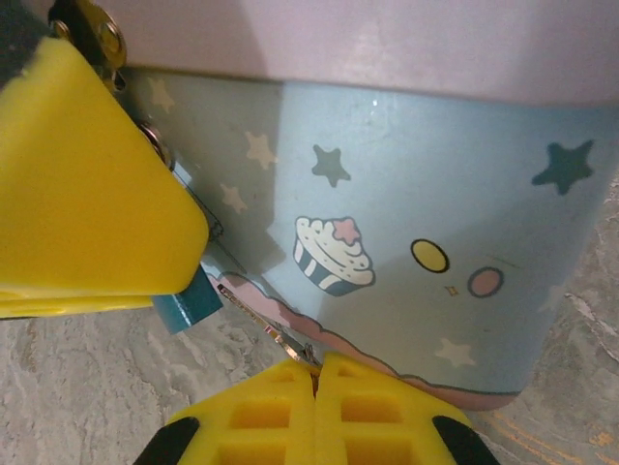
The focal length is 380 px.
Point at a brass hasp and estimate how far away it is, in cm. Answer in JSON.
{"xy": [96, 34], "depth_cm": 6.2}
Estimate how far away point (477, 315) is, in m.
0.06
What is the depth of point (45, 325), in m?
0.18
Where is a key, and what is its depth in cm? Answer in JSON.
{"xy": [287, 339], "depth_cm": 9.1}
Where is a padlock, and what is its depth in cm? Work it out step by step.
Position in the image: (190, 304)
Opposite edges: (161, 316), (212, 285)
Apparent size = √((212 - 161)² + (316 - 285)²) = 60 px
Real size ≈ 1.2 cm
Depth = focal length × real size / apparent size = 380 × 1.2 / 60 = 7.6 cm
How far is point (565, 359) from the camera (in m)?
0.11
